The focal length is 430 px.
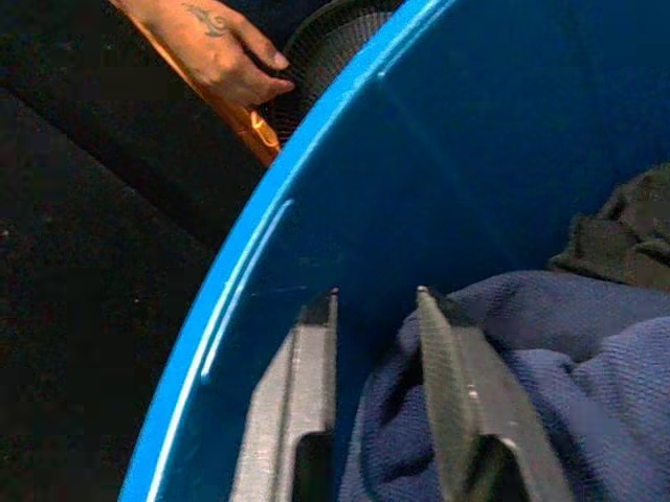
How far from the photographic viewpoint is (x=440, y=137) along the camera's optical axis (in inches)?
5.51

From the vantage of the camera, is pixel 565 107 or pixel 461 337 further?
pixel 565 107

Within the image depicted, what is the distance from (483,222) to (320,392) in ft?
0.385

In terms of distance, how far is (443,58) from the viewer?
127 mm

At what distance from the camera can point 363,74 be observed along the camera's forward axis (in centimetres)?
11.5

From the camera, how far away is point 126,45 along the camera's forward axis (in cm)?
43.3

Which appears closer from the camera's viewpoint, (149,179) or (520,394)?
(520,394)

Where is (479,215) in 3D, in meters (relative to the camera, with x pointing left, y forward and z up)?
(-0.056, 0.164, 0.012)

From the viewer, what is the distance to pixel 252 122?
1.801 ft

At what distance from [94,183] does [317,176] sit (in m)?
0.390

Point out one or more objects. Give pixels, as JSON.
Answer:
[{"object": "navy cloth", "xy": [544, 346]}]

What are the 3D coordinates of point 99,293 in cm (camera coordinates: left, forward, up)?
(24.2, 42.7, -4.9)

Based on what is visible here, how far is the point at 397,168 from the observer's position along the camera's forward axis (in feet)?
0.420

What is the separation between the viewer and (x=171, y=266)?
1.570ft

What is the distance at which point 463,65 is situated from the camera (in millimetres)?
130

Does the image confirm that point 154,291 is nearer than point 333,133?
No

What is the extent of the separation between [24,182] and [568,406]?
0.449m

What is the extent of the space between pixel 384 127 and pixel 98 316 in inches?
16.23
